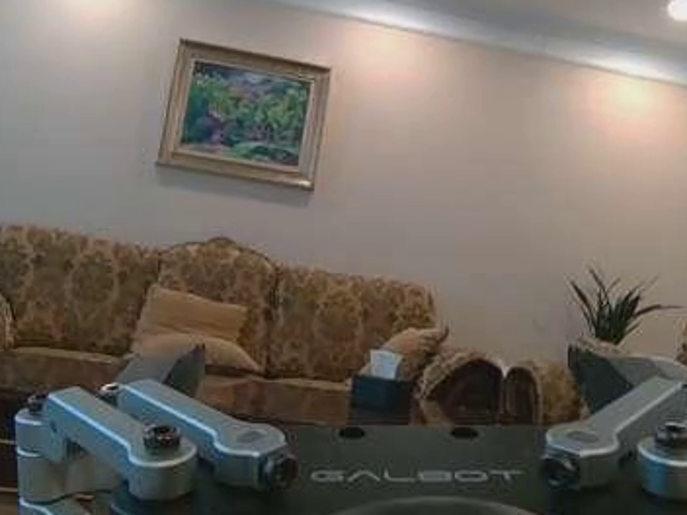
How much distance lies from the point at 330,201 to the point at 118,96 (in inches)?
46.28

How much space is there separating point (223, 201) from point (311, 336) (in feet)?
2.745

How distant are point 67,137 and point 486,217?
84.96 inches

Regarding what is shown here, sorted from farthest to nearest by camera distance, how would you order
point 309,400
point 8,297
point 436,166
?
point 436,166, point 8,297, point 309,400

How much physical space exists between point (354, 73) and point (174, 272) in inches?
55.33

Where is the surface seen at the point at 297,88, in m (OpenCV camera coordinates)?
(-0.235, -0.867, 3.867)

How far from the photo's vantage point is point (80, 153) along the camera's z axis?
366.4 cm

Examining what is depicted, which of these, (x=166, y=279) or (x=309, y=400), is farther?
(x=166, y=279)

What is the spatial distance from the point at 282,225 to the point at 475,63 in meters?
1.386

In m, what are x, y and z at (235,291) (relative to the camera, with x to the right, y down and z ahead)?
(-0.485, 0.149, 3.472)

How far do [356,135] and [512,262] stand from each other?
3.486 feet

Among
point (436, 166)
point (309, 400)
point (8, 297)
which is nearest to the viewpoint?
point (309, 400)

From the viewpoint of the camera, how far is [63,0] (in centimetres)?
369.0

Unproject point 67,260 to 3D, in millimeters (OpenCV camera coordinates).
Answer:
(-1199, 10, 3345)

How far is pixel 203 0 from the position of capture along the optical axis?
12.555 ft

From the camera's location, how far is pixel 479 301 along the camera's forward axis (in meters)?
4.007

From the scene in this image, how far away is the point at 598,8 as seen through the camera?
3985 millimetres

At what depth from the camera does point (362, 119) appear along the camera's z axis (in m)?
3.948

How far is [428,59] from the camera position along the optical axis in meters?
4.039

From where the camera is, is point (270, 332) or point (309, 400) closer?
point (309, 400)

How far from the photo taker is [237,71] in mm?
3818

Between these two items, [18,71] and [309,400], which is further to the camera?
[18,71]

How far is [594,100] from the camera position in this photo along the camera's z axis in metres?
4.217
